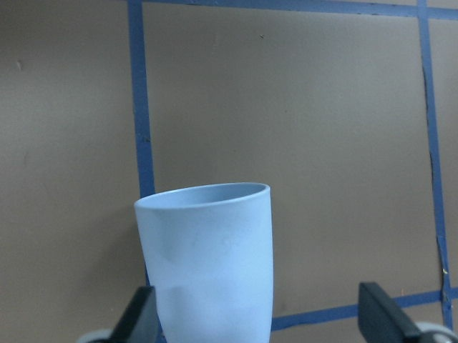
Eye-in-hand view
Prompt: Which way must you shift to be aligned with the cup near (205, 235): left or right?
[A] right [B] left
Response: B

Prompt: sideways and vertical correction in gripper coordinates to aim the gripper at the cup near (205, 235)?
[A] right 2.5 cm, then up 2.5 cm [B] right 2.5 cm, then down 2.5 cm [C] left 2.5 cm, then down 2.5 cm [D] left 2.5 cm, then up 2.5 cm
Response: D

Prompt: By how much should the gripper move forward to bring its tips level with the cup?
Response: 1.1 cm.

